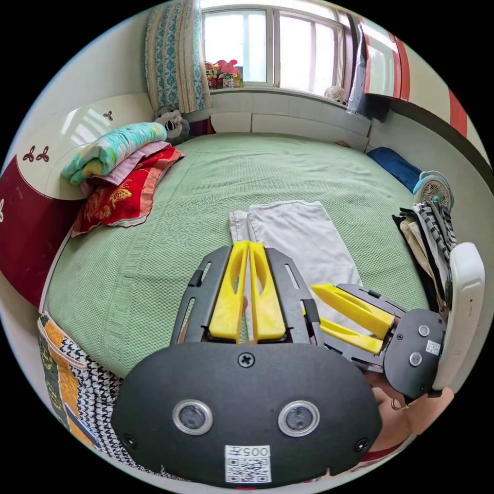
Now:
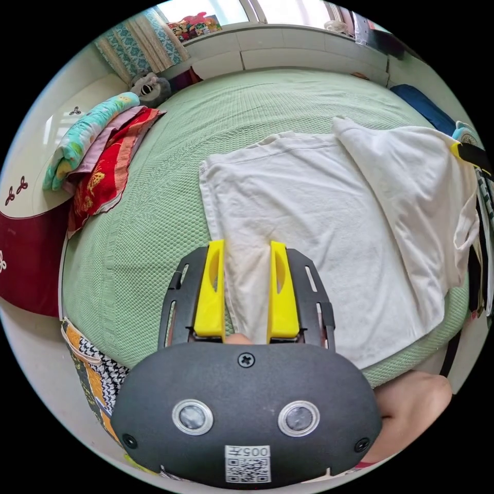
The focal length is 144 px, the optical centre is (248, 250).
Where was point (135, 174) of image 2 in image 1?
[161, 204]
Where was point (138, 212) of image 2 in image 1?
[169, 237]
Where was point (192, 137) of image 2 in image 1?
[216, 191]
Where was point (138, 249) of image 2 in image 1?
[170, 265]
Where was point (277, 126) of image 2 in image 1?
[279, 198]
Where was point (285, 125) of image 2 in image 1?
[284, 198]
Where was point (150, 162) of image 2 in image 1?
[177, 199]
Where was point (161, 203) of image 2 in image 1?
[195, 235]
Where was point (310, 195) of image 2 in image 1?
[299, 245]
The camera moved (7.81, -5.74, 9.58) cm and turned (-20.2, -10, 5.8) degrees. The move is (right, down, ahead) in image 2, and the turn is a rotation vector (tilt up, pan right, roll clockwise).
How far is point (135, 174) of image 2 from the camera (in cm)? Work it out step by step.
In image 1: (161, 204)
Lens distortion: too large to triangulate
Depth by eye ≈ 30.0 cm
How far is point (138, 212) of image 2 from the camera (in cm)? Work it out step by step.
In image 1: (169, 237)
Lens distortion: too large to triangulate
Depth by eye ≈ 24.5 cm
